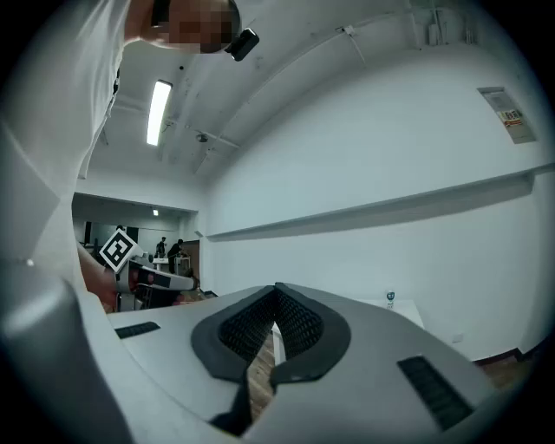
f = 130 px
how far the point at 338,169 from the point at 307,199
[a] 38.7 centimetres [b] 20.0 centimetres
a
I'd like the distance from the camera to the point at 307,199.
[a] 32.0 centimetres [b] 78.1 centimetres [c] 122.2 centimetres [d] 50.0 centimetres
c
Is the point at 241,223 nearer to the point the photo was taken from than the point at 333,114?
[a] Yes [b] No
b
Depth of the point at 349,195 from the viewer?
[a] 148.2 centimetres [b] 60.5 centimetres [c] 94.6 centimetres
c
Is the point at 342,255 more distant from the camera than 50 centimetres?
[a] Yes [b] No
a
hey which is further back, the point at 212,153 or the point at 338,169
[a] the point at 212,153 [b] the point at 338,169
a
